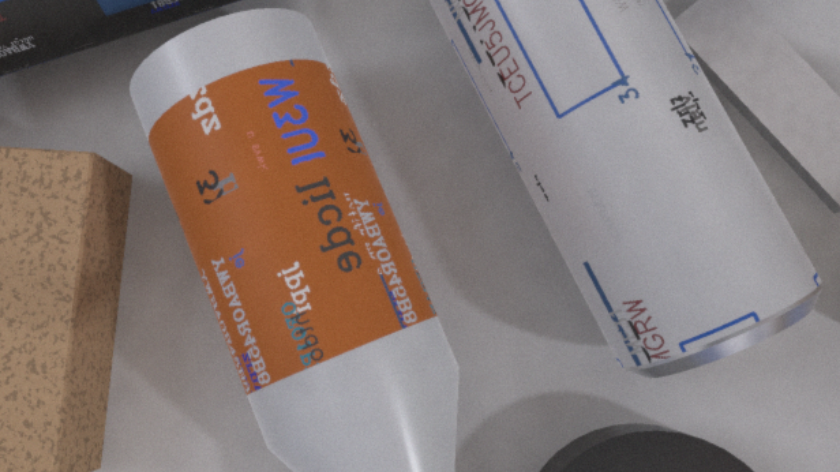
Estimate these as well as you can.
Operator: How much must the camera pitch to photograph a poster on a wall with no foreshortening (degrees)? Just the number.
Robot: 82
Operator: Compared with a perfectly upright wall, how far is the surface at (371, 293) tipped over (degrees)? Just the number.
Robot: 60
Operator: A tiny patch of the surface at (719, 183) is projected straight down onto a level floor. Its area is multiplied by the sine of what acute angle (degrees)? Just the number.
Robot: 74
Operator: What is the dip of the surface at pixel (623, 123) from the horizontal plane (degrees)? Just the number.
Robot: 12
